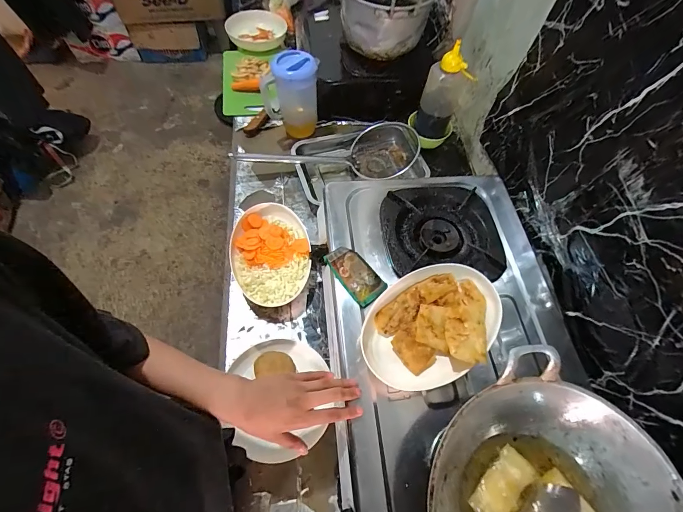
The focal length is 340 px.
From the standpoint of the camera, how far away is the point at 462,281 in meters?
0.560

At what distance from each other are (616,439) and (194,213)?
6.027 ft

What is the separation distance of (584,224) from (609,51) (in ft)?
0.830

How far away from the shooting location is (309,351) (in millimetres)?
630

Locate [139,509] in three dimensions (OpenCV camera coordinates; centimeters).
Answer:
(-16.7, 20.9, 27.9)

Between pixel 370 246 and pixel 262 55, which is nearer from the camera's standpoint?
pixel 370 246

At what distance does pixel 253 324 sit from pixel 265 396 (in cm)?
24.8

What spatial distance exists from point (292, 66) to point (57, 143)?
175.1cm

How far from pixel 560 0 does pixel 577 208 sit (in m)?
0.351

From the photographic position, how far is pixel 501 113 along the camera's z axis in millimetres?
740

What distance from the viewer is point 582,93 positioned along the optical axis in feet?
1.776

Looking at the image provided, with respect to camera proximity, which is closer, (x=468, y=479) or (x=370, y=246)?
(x=468, y=479)

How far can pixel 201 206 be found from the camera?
1803 mm

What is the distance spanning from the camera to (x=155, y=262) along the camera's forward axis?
1657 millimetres

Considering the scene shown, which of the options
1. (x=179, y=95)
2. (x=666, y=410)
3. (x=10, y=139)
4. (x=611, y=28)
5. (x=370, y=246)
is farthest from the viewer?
(x=179, y=95)

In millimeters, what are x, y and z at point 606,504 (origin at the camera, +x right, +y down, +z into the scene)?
(324, 304, 414)

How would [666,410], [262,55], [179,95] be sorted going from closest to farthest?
[666,410], [262,55], [179,95]

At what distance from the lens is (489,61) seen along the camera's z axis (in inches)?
30.39

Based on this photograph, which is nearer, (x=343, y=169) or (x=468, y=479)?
(x=468, y=479)

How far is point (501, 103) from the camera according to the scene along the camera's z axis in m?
0.736

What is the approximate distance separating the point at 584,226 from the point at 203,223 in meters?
1.685

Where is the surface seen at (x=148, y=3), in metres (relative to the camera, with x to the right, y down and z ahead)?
(-1.225, -1.603, 2.151)

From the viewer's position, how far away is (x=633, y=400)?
18.80 inches
